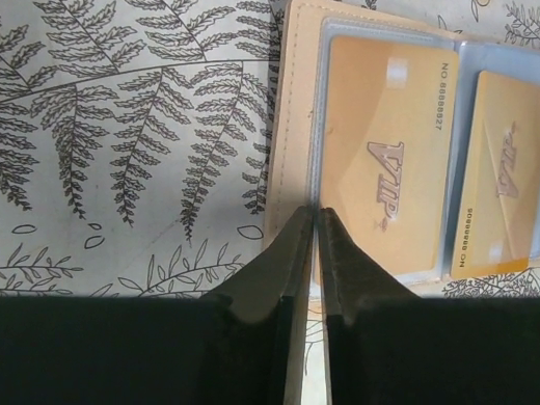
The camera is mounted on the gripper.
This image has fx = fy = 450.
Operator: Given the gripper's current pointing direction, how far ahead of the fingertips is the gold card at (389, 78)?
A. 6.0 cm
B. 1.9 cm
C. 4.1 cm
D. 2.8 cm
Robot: C
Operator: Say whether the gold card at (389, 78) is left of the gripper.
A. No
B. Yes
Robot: A
